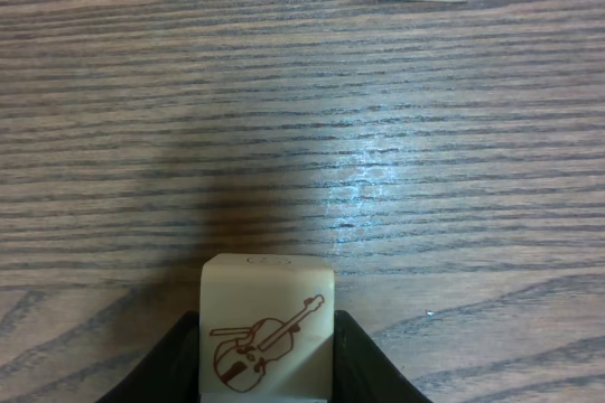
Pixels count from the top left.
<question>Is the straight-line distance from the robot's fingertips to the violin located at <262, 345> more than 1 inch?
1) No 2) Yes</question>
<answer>1</answer>
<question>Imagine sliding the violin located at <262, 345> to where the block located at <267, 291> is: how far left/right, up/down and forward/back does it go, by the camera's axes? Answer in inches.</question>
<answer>Right 0.0 inches, up 0.5 inches, forward 0.0 inches</answer>
